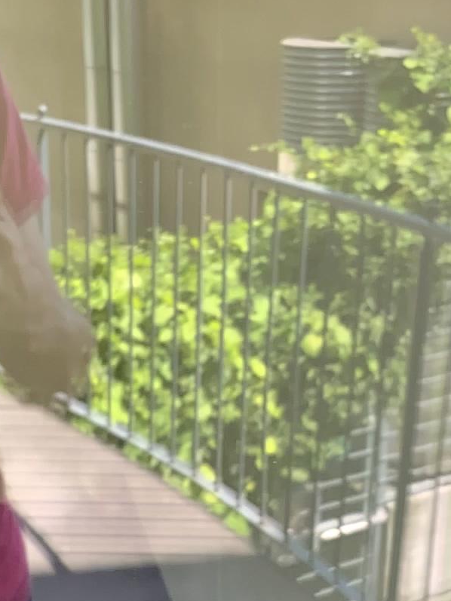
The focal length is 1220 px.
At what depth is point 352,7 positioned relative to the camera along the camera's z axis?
4.72ft

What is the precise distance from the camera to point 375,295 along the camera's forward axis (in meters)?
1.40

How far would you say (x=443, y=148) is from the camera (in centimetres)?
110

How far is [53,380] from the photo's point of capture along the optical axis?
1000 millimetres

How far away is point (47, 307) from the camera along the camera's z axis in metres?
0.95

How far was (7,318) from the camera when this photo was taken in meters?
0.90

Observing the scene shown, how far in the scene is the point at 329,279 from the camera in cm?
157

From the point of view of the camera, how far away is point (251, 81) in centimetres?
180

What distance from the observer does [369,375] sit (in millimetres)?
1435
